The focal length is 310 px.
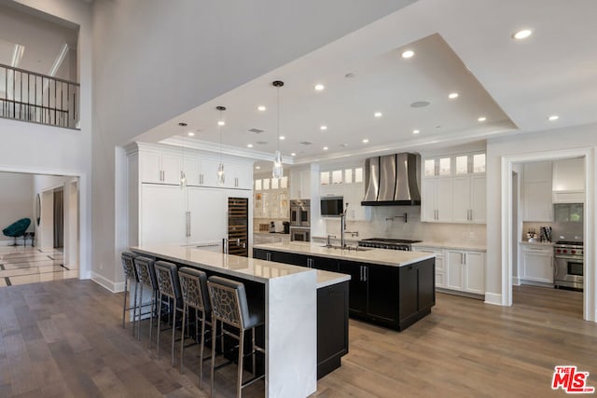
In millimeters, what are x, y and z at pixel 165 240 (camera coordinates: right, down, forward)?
(-2430, 750, 5738)

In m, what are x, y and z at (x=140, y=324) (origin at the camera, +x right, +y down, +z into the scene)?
(-2.05, 1.64, 4.08)

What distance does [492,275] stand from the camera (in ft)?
16.7

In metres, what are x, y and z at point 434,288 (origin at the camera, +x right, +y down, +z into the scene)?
(2.02, 1.33, 4.68)

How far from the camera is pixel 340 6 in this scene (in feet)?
6.87

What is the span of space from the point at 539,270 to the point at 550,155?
2.75m

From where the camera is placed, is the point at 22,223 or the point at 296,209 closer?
the point at 296,209

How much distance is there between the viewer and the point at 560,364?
307cm

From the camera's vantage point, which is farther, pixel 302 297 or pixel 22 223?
pixel 22 223

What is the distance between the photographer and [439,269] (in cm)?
575

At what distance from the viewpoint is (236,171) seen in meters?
7.00

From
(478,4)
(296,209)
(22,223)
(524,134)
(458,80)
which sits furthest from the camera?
(22,223)

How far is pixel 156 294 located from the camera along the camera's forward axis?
4191mm

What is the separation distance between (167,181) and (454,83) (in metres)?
4.85

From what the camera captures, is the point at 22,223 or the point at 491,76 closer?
the point at 491,76

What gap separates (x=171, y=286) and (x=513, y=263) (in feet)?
21.2

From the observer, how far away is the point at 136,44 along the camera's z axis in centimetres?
507

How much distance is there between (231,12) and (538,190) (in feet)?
21.7

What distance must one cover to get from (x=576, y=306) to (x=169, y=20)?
7294 millimetres

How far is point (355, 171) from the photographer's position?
742cm

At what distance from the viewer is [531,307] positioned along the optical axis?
4898 millimetres

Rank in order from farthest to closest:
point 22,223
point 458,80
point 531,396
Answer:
1. point 22,223
2. point 458,80
3. point 531,396

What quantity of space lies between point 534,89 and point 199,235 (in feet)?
18.5
